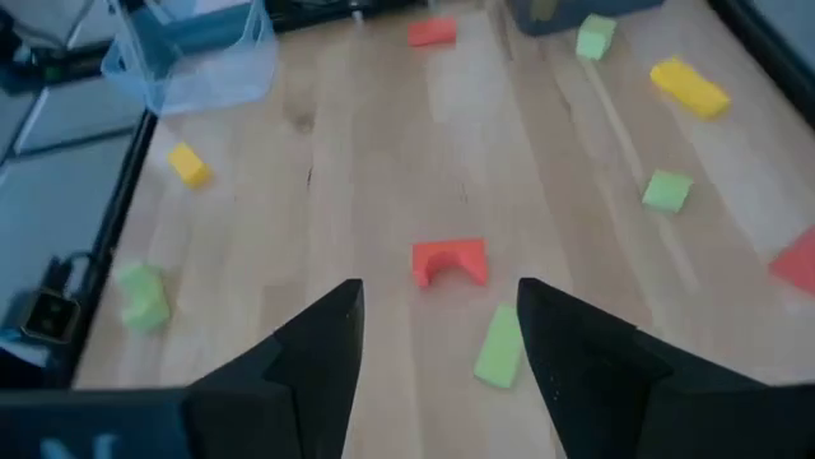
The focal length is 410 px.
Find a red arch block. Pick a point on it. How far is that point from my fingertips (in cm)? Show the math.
Where the fingertips would meet: at (445, 298), depth ≈ 10.9 cm
Red arch block: at (448, 260), depth ≈ 36.7 cm
Forward = object depth − fingertip depth = 36.7 − 10.9 = 25.8 cm
Right of the fingertips ≈ 2.8 cm
Down from the fingertips ≈ 1.0 cm
Straight-line distance = √(forward² + right² + down²) = √(25.8² + 2.8² + 1.0²) = 26.0 cm
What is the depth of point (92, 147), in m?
0.578
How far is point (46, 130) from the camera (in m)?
0.642
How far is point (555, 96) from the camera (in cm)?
45.2
